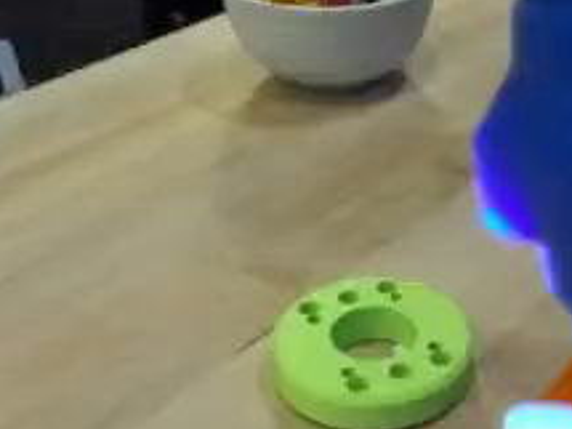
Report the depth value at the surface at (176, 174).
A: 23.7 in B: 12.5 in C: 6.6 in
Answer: A
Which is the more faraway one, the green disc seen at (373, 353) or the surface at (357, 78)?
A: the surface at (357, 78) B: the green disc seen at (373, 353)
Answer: A
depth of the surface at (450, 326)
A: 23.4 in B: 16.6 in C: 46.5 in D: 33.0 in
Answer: B
